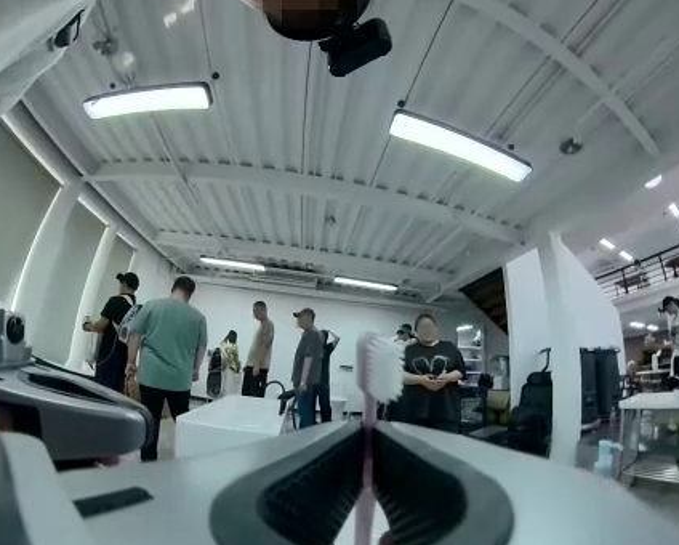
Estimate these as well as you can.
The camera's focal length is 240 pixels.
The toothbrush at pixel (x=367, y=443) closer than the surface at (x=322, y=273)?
Yes

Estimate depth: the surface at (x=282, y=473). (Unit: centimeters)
It's about 5.7 cm away.

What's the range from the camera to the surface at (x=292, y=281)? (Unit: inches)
Somewhere near 183.3 in.

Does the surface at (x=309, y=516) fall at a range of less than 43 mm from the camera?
No

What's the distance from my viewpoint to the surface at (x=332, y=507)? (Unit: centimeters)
Looks like 6.8 cm.

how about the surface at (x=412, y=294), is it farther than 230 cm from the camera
Yes

